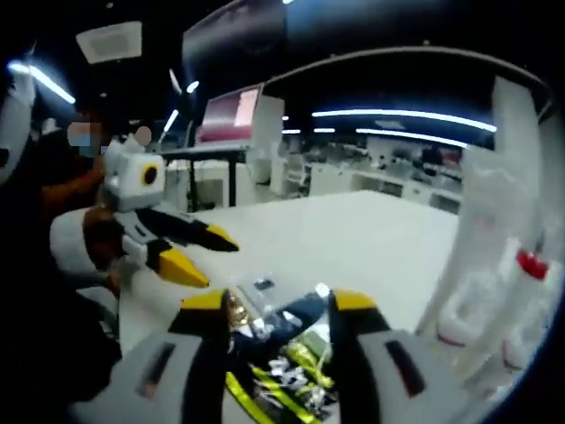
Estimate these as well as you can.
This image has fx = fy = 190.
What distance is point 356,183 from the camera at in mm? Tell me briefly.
In camera coordinates, point 356,183 has a depth of 2580 mm.
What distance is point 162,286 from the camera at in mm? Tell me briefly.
In camera coordinates, point 162,286 has a depth of 197 mm.
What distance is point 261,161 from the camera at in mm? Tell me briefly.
In camera coordinates, point 261,161 has a depth of 4537 mm.
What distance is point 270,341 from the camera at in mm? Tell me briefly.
In camera coordinates, point 270,341 has a depth of 144 mm.
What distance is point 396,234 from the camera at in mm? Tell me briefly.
In camera coordinates, point 396,234 has a depth of 418 mm.
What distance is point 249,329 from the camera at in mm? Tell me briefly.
In camera coordinates, point 249,329 has a depth of 158 mm.
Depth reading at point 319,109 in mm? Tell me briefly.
The range from the camera to point 319,109 is 4697 mm.
